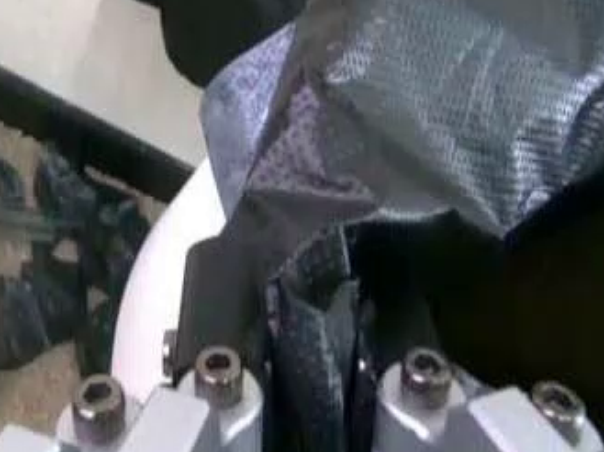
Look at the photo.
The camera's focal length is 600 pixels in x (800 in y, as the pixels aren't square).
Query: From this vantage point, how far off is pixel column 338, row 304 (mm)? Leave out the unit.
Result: 98
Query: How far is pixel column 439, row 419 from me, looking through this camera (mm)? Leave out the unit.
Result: 85
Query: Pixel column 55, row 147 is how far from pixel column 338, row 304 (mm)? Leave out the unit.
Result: 513
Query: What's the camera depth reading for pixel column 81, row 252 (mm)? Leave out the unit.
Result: 540
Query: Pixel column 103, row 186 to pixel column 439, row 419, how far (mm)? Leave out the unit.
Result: 536
